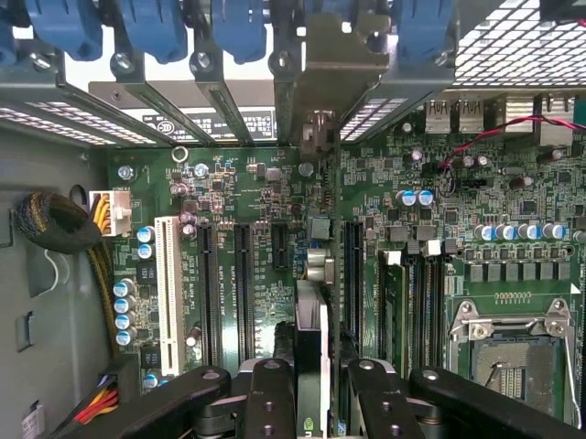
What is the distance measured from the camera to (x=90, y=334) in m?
0.189

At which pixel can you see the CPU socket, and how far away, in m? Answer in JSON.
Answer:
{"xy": [513, 352], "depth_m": 0.210}

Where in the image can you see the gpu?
[312, 329]

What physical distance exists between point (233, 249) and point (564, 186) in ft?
0.638

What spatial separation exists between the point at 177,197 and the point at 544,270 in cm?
21.3

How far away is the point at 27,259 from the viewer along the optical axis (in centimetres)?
14.6

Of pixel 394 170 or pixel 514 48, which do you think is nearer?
pixel 514 48

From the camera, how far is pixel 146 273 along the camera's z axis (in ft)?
0.655

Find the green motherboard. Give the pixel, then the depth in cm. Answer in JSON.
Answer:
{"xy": [265, 228], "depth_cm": 20.3}

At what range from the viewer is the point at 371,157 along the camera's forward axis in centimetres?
20.2

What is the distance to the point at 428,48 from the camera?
0.281ft

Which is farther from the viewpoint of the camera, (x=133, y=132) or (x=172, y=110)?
(x=133, y=132)

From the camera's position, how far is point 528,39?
11.4 centimetres

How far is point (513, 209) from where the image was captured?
0.677 ft

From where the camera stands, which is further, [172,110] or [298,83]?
[172,110]

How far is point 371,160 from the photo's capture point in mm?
202

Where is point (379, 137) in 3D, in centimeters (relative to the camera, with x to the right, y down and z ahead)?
(4.9, -4.8, 20.1)

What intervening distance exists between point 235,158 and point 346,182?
6.3 cm

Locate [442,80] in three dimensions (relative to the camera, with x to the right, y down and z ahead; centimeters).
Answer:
(4.0, -3.8, 9.4)

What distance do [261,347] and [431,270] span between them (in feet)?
0.348
